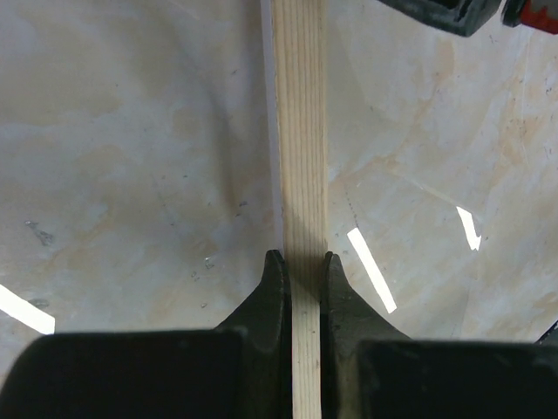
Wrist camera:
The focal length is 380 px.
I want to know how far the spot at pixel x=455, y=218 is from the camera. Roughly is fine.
8 inches
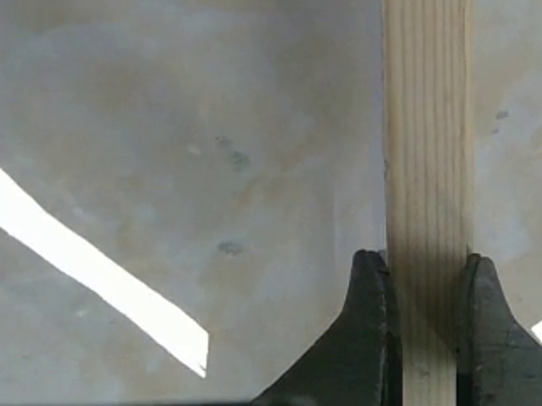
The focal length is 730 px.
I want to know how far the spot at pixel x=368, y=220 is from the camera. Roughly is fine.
8 inches
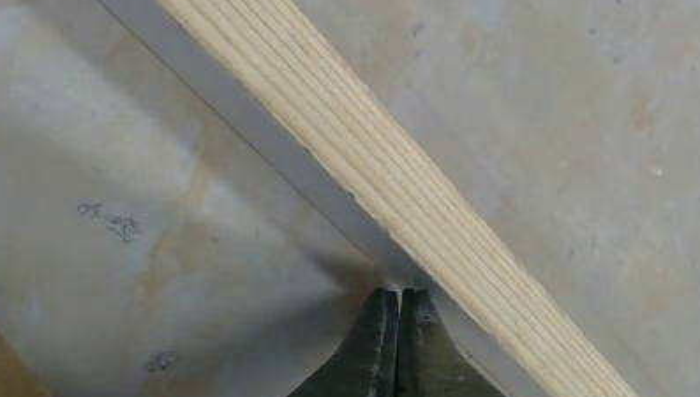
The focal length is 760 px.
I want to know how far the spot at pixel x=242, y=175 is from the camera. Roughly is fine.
5 inches
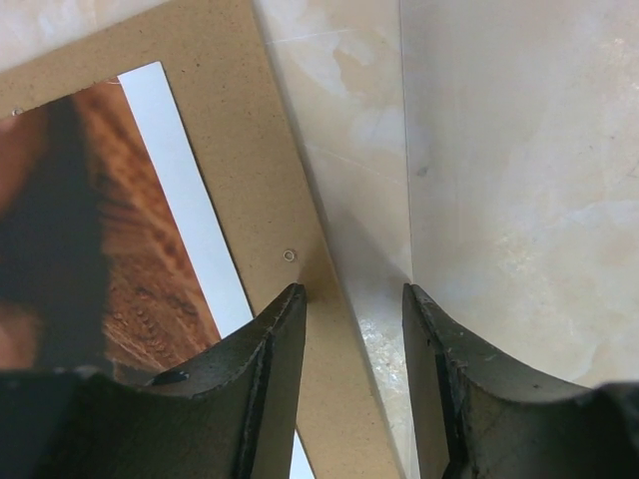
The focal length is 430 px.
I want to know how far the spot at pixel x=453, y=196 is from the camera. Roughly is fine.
5 inches
